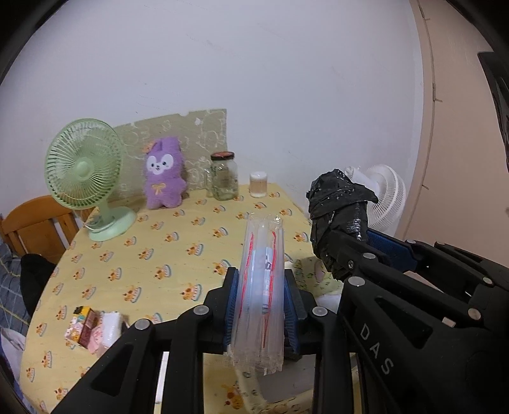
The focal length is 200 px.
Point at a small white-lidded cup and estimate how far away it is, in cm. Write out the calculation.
Pixel: (258, 185)
Endpoints: (257, 197), (258, 172)
Span in the image = √((258 − 257)² + (197 − 172)²) = 25 px
Real span ≈ 8.1 cm
Depth = focal length × real span ÷ span in the image = 200 × 8.1 ÷ 25 = 64.8 cm
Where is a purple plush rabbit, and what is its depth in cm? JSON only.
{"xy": [164, 174], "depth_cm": 52.3}
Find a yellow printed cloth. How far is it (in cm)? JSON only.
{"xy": [159, 242], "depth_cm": 41.9}
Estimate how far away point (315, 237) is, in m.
0.15
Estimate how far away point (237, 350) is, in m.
0.08
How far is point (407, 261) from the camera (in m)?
0.10
